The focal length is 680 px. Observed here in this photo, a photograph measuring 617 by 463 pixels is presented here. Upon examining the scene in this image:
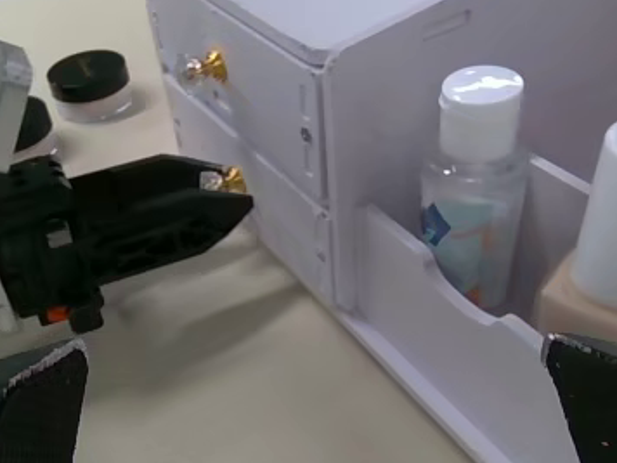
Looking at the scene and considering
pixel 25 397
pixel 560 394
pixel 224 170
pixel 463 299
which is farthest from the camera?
pixel 224 170

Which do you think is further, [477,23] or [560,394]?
[477,23]

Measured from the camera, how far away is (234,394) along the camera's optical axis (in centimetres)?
27.7

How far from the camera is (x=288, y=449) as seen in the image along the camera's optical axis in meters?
0.256

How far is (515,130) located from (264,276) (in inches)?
5.83

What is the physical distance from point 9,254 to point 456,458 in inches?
7.38

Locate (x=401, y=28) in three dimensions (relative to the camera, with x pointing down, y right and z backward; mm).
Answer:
(-67, 30, -236)

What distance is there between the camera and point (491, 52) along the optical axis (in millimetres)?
262

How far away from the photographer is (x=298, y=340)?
29.8 centimetres

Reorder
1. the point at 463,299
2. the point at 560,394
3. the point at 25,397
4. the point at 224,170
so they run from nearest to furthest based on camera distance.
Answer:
the point at 25,397 < the point at 560,394 < the point at 463,299 < the point at 224,170

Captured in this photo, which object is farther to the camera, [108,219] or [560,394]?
[108,219]

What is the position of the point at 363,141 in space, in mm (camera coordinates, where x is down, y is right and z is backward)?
(-32, 19, -250)

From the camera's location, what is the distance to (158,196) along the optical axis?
0.284 meters

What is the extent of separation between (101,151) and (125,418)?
8.60 inches

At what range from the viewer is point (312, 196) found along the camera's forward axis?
26.4 centimetres

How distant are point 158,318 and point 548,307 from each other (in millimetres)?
177

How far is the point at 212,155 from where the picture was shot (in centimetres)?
33.8

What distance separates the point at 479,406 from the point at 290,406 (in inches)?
3.10

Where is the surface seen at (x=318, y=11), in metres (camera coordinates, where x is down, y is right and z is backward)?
(-0.079, 0.003, -0.255)

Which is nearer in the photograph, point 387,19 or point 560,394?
point 560,394

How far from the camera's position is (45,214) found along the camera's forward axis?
0.853 ft

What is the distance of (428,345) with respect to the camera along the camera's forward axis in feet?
0.793

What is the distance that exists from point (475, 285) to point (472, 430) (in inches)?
2.00
